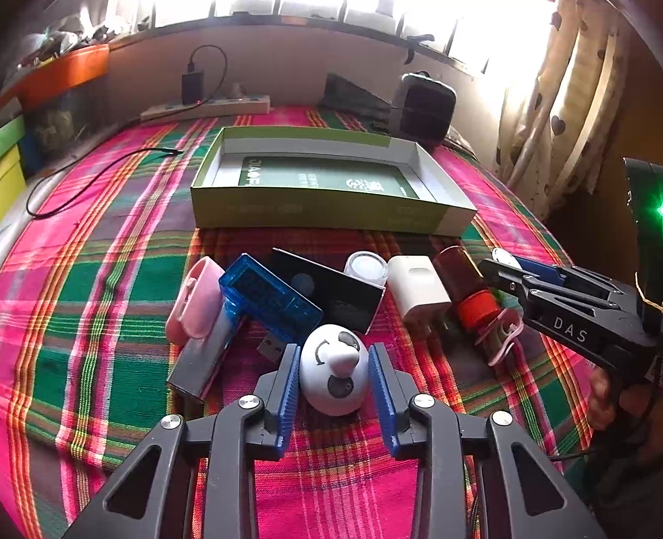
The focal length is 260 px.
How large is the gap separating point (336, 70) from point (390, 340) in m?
0.576

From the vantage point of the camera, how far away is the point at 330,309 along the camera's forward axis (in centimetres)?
13.8

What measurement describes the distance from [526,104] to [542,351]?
615 mm

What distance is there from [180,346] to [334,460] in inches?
3.82

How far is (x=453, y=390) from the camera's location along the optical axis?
13.1 cm

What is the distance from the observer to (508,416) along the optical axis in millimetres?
60

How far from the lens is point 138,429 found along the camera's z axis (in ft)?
0.277

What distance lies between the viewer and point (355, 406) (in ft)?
0.356

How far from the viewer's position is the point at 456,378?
136mm

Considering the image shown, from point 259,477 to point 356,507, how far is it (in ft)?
0.152

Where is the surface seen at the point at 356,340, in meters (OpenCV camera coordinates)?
(0.012, 0.034, 0.123)

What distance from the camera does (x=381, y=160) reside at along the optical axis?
1.040 feet

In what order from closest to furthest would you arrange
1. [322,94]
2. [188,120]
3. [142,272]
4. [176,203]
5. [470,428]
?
[470,428] < [142,272] < [176,203] < [188,120] < [322,94]

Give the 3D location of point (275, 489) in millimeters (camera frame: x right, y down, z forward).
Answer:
(-25, 95, 83)

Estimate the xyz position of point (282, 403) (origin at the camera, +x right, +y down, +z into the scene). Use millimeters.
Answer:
(-16, 44, 77)

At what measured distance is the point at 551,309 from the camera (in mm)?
96

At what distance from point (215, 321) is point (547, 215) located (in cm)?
81.5

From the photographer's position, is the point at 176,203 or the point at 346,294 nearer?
the point at 346,294

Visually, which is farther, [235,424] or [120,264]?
[120,264]

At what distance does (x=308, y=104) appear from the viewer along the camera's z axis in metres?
0.515

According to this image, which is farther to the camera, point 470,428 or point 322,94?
point 322,94

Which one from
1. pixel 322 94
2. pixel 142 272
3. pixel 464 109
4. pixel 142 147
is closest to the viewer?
pixel 142 272

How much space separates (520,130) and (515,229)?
0.392 m
